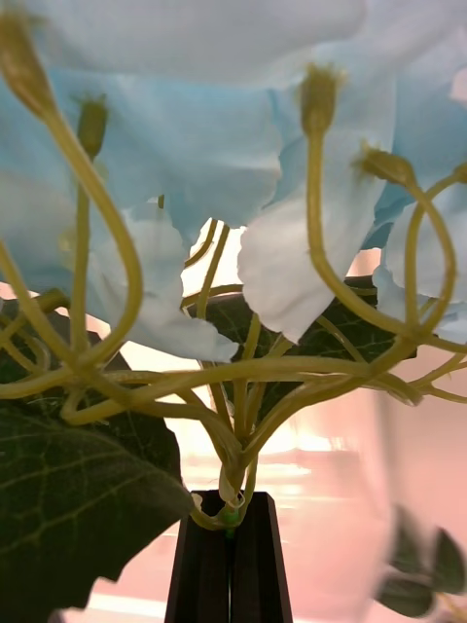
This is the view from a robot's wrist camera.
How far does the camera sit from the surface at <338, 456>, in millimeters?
340 mm

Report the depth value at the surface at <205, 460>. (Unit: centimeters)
38 cm

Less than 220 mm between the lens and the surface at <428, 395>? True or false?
false

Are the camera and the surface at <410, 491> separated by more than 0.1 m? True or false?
true

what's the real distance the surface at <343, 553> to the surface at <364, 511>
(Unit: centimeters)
5 cm

